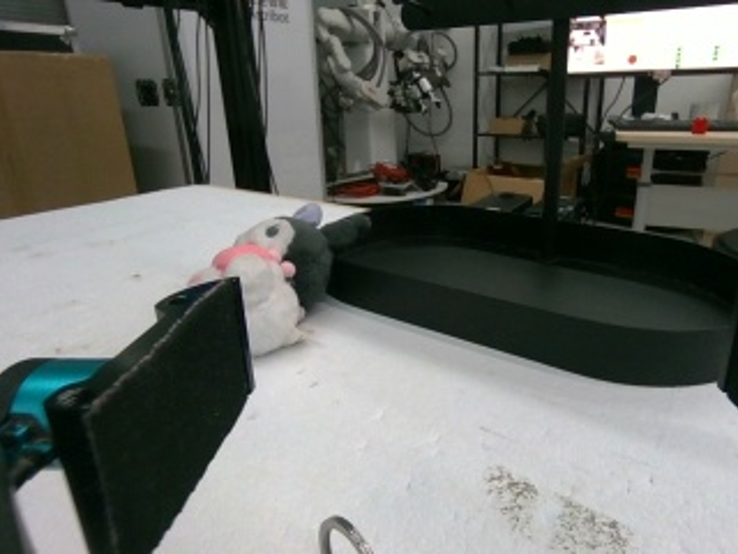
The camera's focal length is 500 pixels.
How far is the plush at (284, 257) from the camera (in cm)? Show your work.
Actual size ≈ 5.5 cm
Endpoints: (257, 225), (319, 297)
Size in the image = sqrt((319 - 257)^2 + (297 - 225)^2) = 95 px
Depth = focal length * actual size / size in the image = 500 * 5.5 / 95 = 28.9 cm
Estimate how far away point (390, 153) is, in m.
3.277
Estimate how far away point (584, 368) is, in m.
0.242
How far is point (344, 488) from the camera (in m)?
0.178
